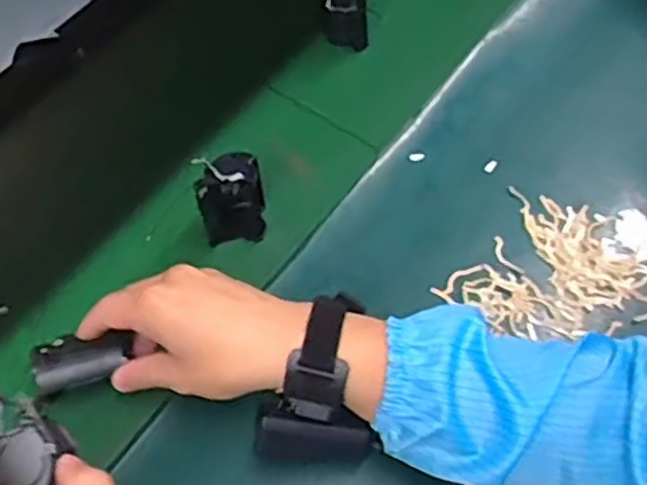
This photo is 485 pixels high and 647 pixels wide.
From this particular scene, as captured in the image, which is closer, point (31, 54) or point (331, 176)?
point (331, 176)

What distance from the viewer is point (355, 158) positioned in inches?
25.25

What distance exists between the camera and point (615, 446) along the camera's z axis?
0.423 m

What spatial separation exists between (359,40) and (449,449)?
40.8 cm

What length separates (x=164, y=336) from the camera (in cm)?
45.7

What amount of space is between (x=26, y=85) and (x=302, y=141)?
0.906 feet

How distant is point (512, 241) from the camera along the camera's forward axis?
591mm

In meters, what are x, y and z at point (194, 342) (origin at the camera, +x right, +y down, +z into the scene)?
(-0.077, 0.059, 0.448)

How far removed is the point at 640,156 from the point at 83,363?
1.528 ft

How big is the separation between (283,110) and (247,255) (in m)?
0.139

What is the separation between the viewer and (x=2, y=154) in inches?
28.21

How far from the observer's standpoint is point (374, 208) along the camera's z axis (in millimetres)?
609

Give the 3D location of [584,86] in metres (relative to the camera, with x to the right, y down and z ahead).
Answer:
(0.221, -0.132, 0.654)

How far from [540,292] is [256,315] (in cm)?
22.7

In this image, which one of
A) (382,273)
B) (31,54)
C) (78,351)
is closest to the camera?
(78,351)

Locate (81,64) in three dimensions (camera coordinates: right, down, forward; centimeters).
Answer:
(-23.3, -17.1, 71.9)

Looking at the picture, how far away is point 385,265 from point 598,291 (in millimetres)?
157

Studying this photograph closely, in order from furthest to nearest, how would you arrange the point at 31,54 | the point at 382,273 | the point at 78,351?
the point at 31,54 > the point at 382,273 > the point at 78,351

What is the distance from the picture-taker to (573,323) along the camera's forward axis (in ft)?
1.806

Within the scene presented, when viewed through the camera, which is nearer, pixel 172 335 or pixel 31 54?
pixel 172 335

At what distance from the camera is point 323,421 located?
46.3 centimetres

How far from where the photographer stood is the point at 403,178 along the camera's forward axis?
61.8 centimetres
